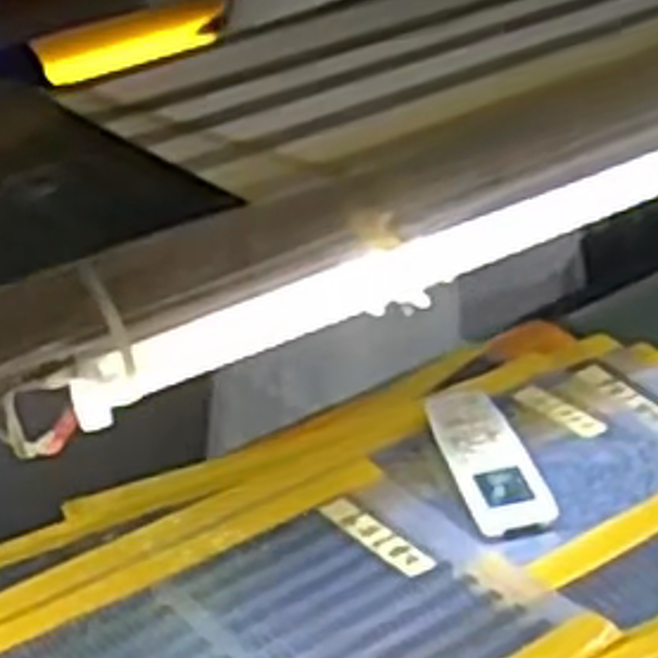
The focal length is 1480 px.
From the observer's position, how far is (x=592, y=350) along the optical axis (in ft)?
3.877

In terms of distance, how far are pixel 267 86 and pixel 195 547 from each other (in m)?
0.315

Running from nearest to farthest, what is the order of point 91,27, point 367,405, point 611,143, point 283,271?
1. point 283,271
2. point 611,143
3. point 367,405
4. point 91,27

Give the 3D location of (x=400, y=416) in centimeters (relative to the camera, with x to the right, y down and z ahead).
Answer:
(5.3, 6.6, 110.7)

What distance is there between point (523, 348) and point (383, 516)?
0.252 meters

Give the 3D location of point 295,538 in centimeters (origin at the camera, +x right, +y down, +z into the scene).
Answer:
(-2.2, 14.1, 99.1)

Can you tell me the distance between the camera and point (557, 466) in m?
1.045

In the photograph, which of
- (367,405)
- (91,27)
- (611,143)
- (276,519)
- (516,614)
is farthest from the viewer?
(91,27)

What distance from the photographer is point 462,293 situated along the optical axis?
5.464ft

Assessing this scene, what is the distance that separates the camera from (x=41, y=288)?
628mm

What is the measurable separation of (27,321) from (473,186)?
232 mm

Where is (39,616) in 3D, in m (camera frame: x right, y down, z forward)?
(-0.186, 0.184, 0.938)

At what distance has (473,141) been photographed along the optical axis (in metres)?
0.744

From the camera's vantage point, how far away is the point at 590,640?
87.4 cm

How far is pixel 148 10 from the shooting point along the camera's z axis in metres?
2.127

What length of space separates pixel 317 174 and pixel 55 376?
0.543 feet

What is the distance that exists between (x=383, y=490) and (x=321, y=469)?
54mm

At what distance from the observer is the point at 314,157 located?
742mm

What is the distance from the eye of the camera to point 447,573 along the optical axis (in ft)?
3.093

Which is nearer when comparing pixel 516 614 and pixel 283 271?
pixel 283 271

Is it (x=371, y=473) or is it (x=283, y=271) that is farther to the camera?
(x=371, y=473)

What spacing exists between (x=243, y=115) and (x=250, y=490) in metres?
0.302
